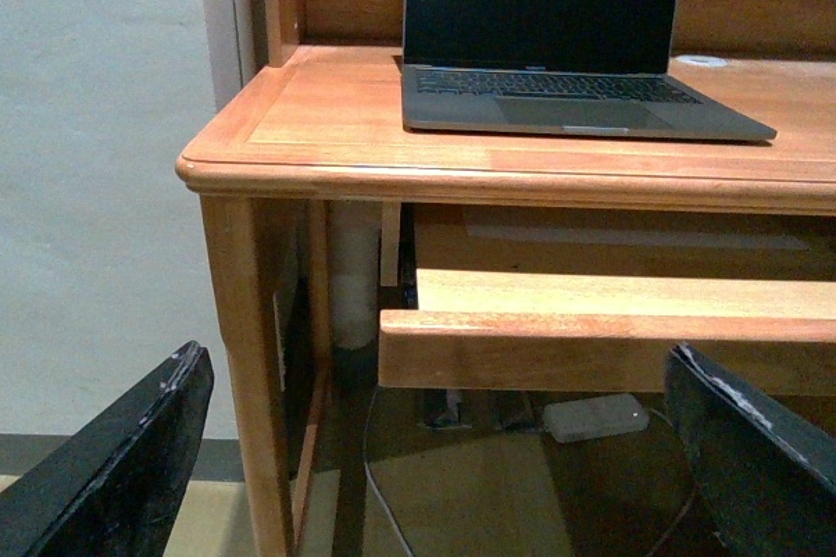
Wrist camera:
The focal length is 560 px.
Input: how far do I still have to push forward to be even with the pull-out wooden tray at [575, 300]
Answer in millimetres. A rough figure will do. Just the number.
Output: 240
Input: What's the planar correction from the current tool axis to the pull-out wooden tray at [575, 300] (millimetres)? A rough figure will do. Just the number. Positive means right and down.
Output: [120, 155]
